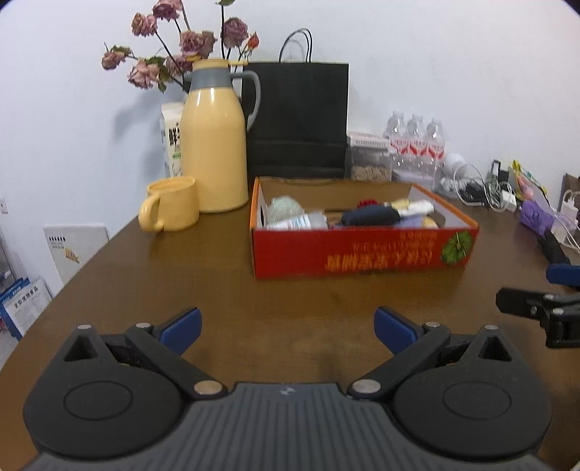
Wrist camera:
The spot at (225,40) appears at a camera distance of 449 mm.
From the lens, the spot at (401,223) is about 354 mm away.
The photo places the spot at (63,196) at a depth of 789 mm.
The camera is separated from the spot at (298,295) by 311 mm.
